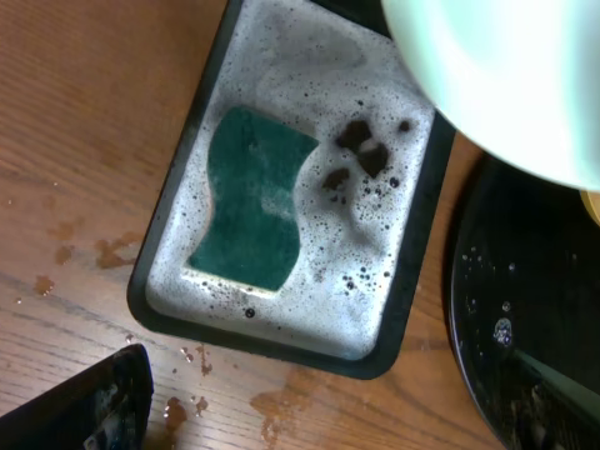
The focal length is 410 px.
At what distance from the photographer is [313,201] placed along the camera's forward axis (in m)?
0.308

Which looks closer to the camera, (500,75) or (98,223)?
(500,75)

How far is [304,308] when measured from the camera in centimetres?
30.3

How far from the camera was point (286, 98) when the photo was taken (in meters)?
0.307

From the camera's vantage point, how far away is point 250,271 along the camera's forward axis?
0.943 feet

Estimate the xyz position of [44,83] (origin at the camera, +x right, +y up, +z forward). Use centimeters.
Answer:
(-17.2, 9.5, 28.1)

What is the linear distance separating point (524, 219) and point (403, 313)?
14.9 cm

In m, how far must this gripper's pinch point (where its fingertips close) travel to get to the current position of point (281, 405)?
0.237

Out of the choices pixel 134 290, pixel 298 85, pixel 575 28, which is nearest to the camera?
pixel 575 28

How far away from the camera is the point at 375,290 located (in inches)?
12.45

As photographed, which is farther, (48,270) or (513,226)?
(513,226)

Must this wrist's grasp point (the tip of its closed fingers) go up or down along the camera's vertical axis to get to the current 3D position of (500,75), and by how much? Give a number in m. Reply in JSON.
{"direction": "up", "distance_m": 0.102}

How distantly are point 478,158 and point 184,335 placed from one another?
0.282m

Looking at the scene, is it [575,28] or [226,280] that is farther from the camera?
[226,280]

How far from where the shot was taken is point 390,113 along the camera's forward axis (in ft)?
1.065

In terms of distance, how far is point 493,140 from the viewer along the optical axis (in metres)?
0.179

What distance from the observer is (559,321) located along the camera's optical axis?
35.8cm

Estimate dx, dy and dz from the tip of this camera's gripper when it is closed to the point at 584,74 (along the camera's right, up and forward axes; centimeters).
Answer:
(12.5, 10.3, 8.1)

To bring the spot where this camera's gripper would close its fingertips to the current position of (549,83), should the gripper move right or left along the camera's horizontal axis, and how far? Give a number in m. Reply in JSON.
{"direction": "right", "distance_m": 0.110}

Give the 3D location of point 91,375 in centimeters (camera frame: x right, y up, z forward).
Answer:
(-3.9, -2.8, 7.7)

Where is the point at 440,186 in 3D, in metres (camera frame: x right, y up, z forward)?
(0.116, 0.031, 0.328)

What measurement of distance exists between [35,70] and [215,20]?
0.417 ft

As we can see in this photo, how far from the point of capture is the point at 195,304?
286 millimetres

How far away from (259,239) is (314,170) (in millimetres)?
68

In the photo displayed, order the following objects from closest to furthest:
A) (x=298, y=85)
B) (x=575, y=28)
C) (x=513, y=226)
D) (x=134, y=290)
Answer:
(x=575, y=28)
(x=134, y=290)
(x=298, y=85)
(x=513, y=226)

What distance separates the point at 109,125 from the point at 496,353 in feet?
1.170

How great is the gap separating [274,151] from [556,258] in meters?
0.277
